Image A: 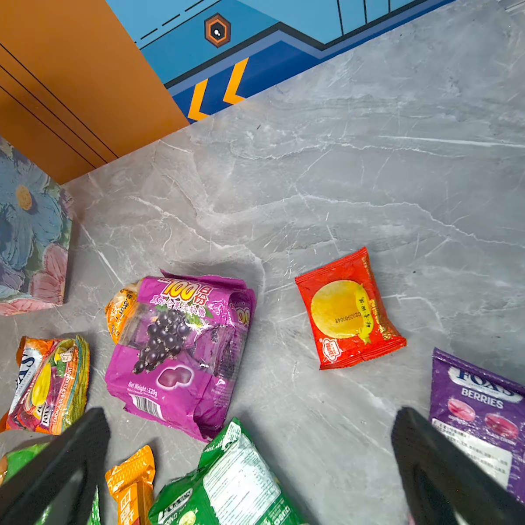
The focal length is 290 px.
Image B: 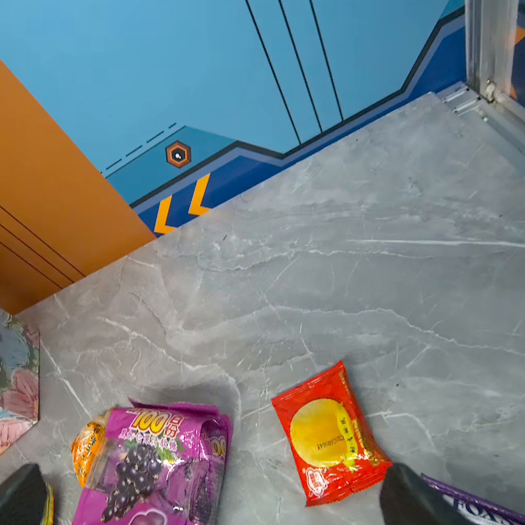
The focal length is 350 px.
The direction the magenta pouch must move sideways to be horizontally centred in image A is right.
